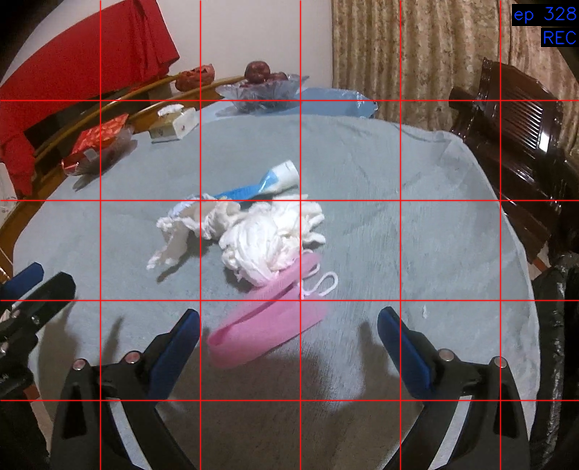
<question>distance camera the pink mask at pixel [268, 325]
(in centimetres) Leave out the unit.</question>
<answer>12.7</answer>
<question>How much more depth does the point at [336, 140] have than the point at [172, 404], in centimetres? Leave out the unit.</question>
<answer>21.2</answer>
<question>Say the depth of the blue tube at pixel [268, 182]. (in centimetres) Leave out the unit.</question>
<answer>21.5</answer>
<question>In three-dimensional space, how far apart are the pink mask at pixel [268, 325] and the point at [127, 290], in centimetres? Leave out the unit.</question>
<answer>14.6</answer>
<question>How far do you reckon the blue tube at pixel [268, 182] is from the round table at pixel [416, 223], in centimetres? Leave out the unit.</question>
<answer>15.1</answer>
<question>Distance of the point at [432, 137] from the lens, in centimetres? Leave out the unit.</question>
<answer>30.0</answer>
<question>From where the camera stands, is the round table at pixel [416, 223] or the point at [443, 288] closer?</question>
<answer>point at [443, 288]</answer>
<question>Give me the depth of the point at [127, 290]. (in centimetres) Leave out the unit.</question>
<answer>16.6</answer>
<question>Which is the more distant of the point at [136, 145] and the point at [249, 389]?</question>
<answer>point at [136, 145]</answer>
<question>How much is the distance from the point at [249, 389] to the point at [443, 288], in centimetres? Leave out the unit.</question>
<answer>15.5</answer>
